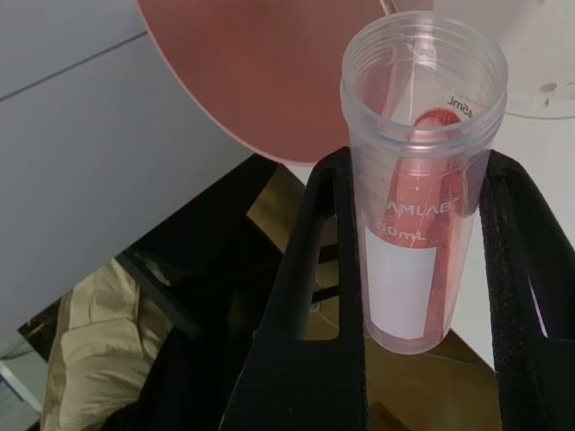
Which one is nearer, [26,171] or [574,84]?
[574,84]

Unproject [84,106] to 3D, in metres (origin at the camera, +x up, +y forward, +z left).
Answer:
(0.086, 0.460, 0.156)

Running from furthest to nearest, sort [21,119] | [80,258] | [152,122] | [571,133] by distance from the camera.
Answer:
[80,258] → [152,122] → [21,119] → [571,133]

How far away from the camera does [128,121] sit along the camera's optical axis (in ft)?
1.743

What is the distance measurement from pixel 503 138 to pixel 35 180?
38.2cm

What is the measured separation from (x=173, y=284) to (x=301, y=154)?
2.725 ft

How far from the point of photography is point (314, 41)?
290 millimetres

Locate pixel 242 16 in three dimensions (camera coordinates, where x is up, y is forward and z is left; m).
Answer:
(0.104, 0.293, 0.023)

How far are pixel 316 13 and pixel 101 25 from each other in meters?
0.187

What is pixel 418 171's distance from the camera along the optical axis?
0.104 metres

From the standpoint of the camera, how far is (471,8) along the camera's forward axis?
0.784 feet

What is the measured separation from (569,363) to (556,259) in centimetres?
2.3

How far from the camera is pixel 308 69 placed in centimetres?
29.0

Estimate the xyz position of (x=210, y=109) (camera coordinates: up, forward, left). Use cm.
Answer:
(5.3, 28.6, 3.7)

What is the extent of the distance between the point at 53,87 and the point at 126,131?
0.414ft

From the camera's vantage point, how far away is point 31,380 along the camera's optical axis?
3.144m

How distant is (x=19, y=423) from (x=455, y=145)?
341.7 cm

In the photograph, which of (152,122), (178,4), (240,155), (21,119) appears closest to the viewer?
(178,4)

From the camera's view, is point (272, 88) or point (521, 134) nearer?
point (521, 134)

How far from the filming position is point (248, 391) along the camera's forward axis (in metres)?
0.076

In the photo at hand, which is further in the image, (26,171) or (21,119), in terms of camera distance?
(26,171)

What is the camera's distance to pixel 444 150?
0.099 m

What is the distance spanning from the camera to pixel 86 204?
0.589m
